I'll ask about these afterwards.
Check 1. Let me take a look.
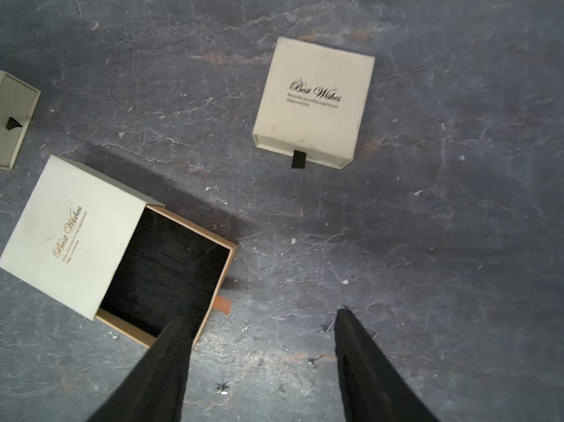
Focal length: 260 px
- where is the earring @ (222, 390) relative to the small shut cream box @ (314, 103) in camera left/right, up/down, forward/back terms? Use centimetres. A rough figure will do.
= 7 to the left, 22 down, 1 forward
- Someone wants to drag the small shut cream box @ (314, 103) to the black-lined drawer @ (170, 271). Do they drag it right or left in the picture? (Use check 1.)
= left
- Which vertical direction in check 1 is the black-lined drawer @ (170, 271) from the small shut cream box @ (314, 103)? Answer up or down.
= down
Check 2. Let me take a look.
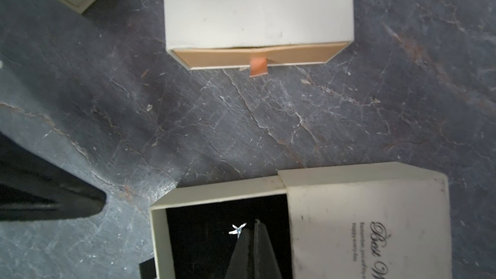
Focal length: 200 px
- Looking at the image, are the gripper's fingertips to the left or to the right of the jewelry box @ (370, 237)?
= left
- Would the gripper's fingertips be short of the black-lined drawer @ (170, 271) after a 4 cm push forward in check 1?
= yep
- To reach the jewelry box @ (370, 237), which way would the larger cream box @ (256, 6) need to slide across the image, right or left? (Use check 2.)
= right
